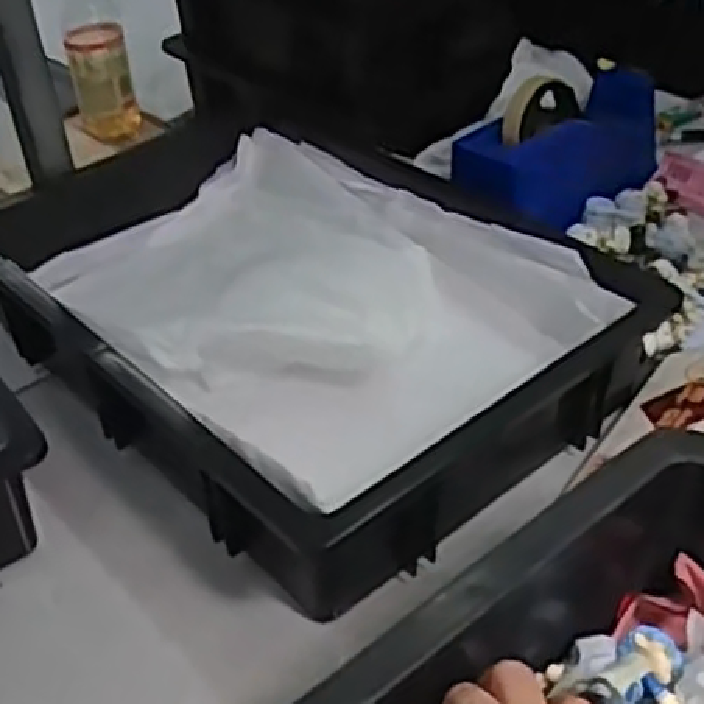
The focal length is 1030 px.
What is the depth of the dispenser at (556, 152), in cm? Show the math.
Edge pixels: (452, 182), (653, 87)
Physical span ≈ 18.3 cm
Span in pixels = √((653 - 452)² + (182 - 87)²) = 222 px
Depth = focal length · physical span / span in pixels = 1030 · 18.3 / 222 = 84.9 cm
